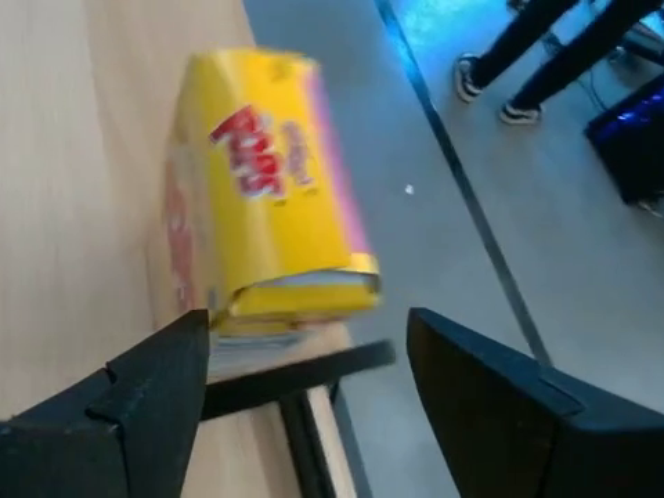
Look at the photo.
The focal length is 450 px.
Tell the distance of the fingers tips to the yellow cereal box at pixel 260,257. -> ~2.3 centimeters
